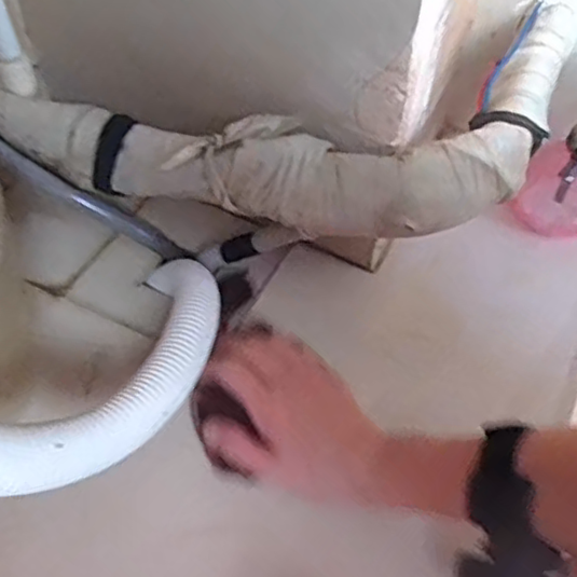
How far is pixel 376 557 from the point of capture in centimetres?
43.7

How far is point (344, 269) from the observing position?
58.2cm

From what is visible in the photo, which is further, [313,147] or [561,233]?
[561,233]

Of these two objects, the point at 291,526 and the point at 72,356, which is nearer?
the point at 291,526

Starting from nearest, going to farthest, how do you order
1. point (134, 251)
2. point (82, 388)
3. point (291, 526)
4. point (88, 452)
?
point (88, 452) < point (291, 526) < point (82, 388) < point (134, 251)

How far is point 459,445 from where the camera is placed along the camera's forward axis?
0.407 metres

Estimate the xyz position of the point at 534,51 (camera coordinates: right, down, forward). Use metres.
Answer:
(0.191, -0.183, 0.536)

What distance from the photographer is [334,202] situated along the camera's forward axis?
460mm

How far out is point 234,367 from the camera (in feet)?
1.564

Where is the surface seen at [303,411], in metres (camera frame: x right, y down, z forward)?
(0.010, 0.082, 0.452)

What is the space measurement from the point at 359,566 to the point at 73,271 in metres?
0.329

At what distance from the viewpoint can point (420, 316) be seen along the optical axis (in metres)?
0.553

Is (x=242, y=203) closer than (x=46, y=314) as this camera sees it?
Yes

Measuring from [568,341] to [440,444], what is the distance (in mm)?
186

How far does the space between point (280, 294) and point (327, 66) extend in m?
0.194

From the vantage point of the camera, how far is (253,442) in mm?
449

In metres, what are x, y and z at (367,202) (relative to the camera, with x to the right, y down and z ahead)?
(0.053, -0.057, 0.457)

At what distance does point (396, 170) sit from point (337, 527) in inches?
9.51

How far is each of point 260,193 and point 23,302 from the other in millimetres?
184

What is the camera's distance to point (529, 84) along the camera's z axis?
513mm

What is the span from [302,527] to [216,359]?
0.131 metres

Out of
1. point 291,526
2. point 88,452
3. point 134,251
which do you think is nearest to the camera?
point 88,452

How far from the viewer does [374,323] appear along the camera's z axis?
55.8 centimetres
